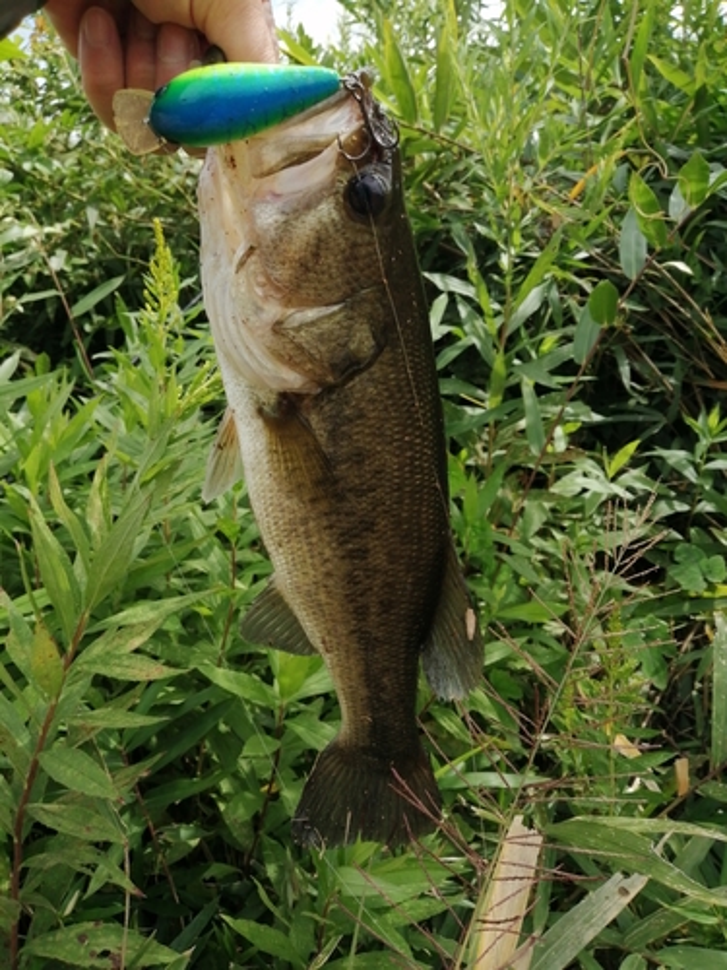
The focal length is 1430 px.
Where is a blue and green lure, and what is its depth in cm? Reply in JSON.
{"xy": [220, 103], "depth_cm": 53.3}
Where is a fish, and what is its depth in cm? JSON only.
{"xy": [338, 449], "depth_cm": 63.2}
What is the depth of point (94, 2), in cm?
71.3
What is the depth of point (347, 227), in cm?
62.5
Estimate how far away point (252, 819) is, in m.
0.736
